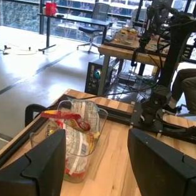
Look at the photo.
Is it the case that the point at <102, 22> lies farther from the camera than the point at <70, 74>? Yes
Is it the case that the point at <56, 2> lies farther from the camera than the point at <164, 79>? Yes
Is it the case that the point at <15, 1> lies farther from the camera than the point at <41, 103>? Yes
